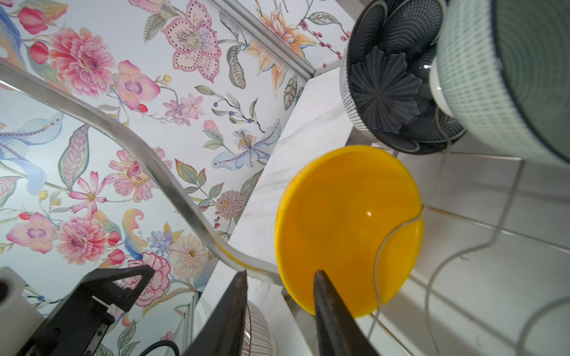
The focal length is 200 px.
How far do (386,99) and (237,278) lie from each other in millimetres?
190

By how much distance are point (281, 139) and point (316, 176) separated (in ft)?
1.414

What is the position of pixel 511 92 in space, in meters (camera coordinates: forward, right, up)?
(0.071, 0.083, 0.025)

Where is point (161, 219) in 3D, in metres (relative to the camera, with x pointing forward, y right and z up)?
(0.570, -0.331, -0.136)

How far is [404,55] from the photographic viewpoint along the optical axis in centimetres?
18.2

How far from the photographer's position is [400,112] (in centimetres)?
18.6

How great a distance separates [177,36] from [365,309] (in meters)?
0.626

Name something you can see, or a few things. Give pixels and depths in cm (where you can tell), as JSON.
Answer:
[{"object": "pale mint bowl", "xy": [493, 77], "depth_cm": 7.3}, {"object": "orange-yellow bowl", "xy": [345, 227]}, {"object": "dark navy flower bowl", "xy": [385, 92], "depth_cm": 18.8}]

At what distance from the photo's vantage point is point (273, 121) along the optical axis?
0.628 meters

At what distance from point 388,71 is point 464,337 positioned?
19.7cm

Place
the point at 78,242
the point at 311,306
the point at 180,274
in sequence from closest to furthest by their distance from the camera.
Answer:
the point at 311,306
the point at 78,242
the point at 180,274

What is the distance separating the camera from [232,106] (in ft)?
1.898

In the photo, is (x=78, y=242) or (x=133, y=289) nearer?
(x=133, y=289)

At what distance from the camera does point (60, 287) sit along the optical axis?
514 millimetres

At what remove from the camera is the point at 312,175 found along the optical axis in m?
0.126

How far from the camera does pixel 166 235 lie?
58.2 centimetres

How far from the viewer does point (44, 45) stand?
16.65 inches

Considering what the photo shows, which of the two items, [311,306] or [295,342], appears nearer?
[311,306]
